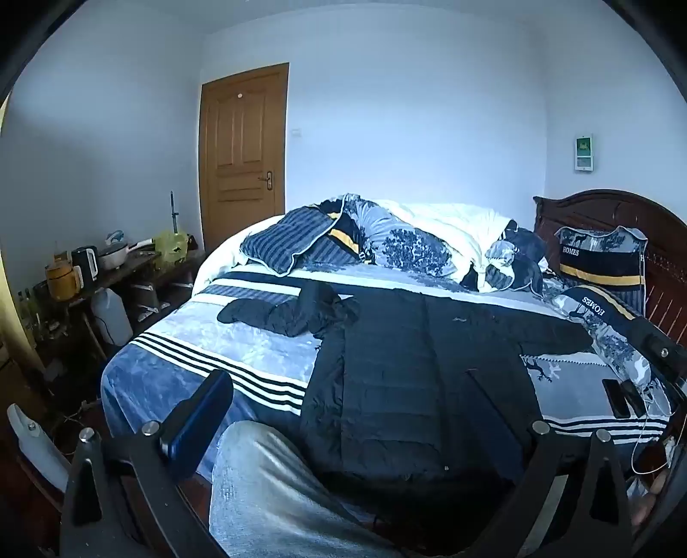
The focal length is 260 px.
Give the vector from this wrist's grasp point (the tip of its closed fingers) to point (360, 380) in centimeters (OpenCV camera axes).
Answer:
(3.5, 14.0, 39.8)

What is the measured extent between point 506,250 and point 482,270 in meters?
0.152

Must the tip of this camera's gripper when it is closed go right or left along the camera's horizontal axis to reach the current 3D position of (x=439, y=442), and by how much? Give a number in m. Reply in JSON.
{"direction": "right", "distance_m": 0.160}

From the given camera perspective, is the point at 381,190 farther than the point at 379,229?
Yes

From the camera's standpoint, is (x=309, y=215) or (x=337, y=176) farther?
(x=337, y=176)

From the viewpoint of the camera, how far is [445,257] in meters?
1.140

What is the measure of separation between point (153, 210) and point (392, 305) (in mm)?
2195

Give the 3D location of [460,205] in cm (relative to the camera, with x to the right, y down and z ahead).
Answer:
(67.5, -52.3, 135.9)

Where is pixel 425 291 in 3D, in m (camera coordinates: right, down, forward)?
(0.330, -0.018, 1.031)

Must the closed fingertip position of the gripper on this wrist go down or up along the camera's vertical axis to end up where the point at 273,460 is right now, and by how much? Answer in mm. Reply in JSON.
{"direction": "down", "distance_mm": 202}

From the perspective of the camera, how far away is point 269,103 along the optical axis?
6.177ft

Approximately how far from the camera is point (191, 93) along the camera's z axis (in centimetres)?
172.8

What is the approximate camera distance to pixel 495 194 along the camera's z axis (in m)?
1.923

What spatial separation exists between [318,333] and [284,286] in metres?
0.393

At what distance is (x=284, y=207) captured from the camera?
2.305 metres

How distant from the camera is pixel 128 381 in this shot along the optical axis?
0.469 meters

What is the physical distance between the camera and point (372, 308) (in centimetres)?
81.1

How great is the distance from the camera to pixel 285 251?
1163 millimetres

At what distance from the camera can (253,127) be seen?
2.000 meters

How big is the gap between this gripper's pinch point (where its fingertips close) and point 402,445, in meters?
0.346

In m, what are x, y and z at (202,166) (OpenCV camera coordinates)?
(-1.469, -1.345, 2.215)

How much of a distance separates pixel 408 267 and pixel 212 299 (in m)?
0.865

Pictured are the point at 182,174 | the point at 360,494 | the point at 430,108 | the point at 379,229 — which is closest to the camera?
the point at 360,494

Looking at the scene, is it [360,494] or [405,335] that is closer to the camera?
[360,494]

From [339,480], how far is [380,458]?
0.262ft

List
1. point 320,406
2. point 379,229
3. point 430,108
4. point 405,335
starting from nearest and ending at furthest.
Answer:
point 320,406 → point 405,335 → point 379,229 → point 430,108

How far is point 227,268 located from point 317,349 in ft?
2.661
